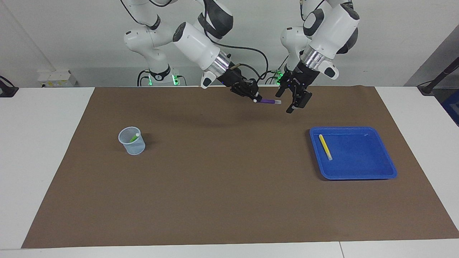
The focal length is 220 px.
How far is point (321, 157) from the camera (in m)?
0.973
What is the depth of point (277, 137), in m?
1.050
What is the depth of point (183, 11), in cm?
151.6
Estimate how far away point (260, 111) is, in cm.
114.0
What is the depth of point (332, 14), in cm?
60.8
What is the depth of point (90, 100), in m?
1.163
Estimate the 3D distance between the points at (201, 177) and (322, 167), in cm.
51.7
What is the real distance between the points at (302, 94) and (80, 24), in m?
1.659
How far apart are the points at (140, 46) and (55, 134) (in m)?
0.581
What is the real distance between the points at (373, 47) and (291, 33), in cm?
116.2
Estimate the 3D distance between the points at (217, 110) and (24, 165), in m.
0.875
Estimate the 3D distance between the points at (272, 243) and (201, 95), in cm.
78.9
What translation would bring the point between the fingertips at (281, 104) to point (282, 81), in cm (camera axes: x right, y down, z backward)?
0.0, -8.4, 1.0
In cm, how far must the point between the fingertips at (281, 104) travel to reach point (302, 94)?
11.1
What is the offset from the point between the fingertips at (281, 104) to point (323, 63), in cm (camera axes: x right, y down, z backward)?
9.0, -10.7, 15.3
